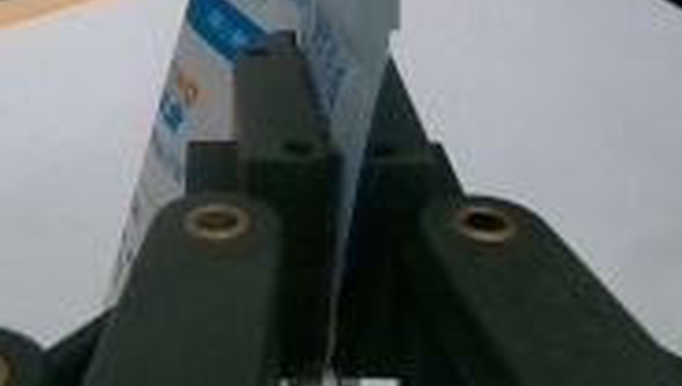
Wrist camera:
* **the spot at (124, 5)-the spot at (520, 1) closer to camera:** the spot at (124, 5)
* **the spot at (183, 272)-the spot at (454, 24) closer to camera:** the spot at (183, 272)
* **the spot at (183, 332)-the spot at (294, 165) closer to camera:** the spot at (183, 332)
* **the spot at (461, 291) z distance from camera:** 0.070 m
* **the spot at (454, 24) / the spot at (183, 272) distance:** 0.418 m
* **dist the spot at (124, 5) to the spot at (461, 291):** 0.369 m
